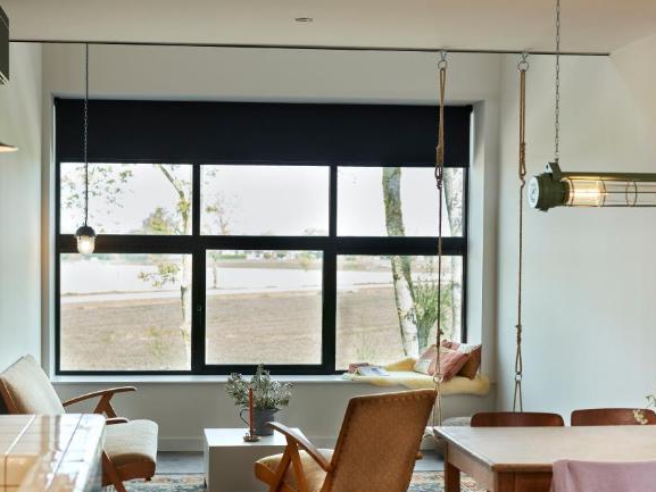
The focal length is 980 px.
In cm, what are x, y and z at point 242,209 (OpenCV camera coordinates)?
(-70, -30, 799)

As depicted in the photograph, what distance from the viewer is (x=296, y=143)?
7984 millimetres

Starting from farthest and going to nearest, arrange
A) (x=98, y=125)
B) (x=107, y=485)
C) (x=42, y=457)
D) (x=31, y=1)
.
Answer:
(x=98, y=125) → (x=107, y=485) → (x=31, y=1) → (x=42, y=457)

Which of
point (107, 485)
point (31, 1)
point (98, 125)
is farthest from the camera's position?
point (98, 125)

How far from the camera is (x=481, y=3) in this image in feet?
16.3

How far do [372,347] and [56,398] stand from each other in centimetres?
282

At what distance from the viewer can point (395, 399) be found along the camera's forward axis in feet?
16.6

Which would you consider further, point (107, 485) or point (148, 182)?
point (148, 182)

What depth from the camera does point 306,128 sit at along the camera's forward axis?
8.00m

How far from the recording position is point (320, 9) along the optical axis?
5.01 metres

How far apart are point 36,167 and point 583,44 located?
13.1ft

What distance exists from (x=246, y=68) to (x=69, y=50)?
1.37 m

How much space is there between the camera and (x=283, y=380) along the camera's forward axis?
778cm

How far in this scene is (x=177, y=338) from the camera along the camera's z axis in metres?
7.95

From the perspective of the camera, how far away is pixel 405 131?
26.6 ft

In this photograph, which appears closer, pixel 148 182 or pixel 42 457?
pixel 42 457

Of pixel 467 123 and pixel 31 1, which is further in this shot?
pixel 467 123

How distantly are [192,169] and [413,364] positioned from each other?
7.86 ft

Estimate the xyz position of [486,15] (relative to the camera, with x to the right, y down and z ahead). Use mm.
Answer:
(811, -1190, 5205)

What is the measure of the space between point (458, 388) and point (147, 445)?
2991mm

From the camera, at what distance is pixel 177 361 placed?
7.94 m

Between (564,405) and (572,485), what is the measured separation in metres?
3.27

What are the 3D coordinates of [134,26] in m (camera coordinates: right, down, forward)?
(-1.06, -1.20, 5.37)
